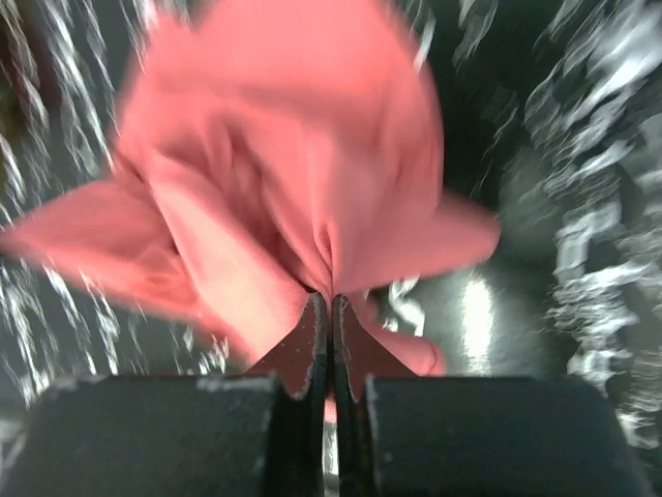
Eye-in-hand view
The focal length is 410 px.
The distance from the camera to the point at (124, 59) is 36 centimeters.
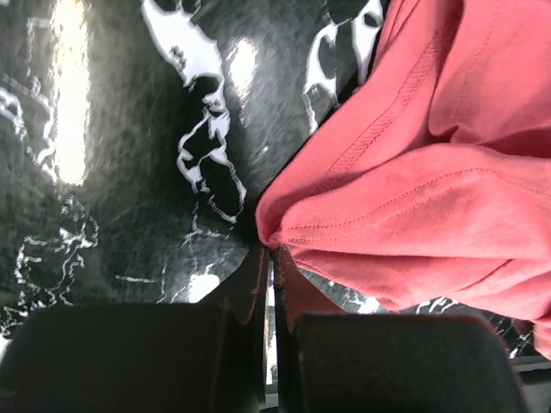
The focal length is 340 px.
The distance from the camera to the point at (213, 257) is 15 centimeters.
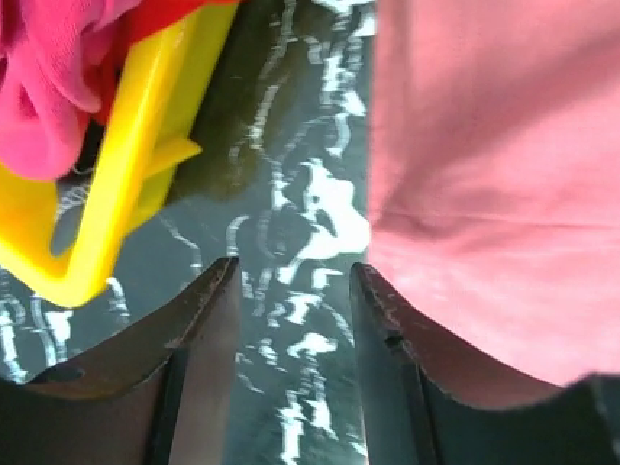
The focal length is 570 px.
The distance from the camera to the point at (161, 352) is 9 centimeters.
